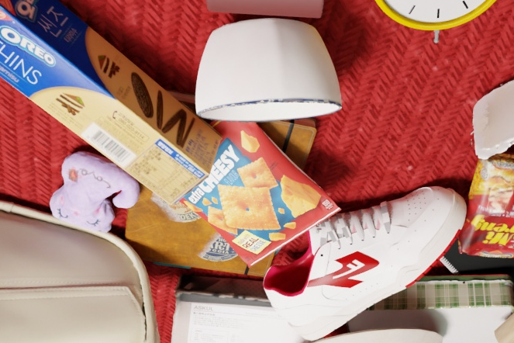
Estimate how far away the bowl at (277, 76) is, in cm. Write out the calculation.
Opposite edges: (195, 89), (340, 89)
Actual size parallel to the image plane ≈ 11.6 cm
Size in the image = 340 − 195 = 145 px
Focal length ≈ 710 px
Depth = focal length × actual size / size in the image = 710 × 11.6 / 145 = 56.8 cm
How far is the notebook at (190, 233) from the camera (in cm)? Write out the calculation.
Opposite edges: (126, 239), (315, 121)
Actual size parallel to the image plane ≈ 23.1 cm
Size in the image = √((315 − 126)² + (239 − 121)²) = 223 px
Depth = focal length × actual size / size in the image = 710 × 23.1 / 223 = 73.5 cm
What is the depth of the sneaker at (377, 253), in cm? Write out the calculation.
Opposite edges: (274, 308), (461, 196)
Actual size parallel to the image plane ≈ 23.1 cm
Size in the image = √((461 − 274)² + (308 − 196)²) = 218 px
Depth = focal length × actual size / size in the image = 710 × 23.1 / 218 = 75.2 cm
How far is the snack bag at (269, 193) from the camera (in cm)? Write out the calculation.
Opposite edges: (214, 122), (316, 224)
Actual size parallel to the image plane ≈ 13.9 cm
Size in the image = √((316 − 214)² + (224 − 122)²) = 144 px
Depth = focal length × actual size / size in the image = 710 × 13.9 / 144 = 68.5 cm
